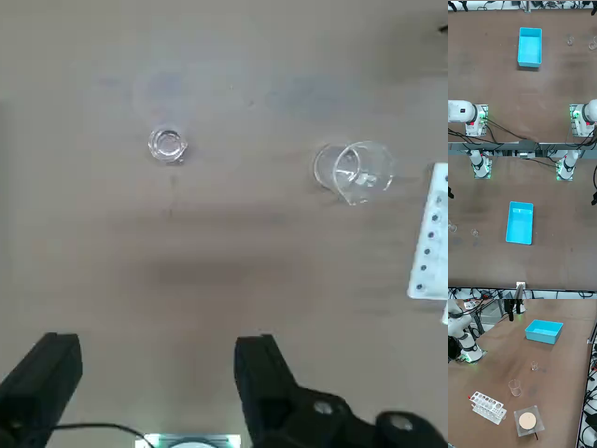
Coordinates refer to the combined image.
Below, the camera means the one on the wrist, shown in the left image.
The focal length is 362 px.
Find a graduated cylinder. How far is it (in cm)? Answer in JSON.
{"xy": [354, 172], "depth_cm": 55.1}
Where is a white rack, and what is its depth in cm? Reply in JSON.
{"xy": [446, 257], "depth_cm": 55.1}
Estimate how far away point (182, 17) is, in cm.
51.0
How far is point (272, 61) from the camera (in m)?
0.52
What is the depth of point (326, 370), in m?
0.64
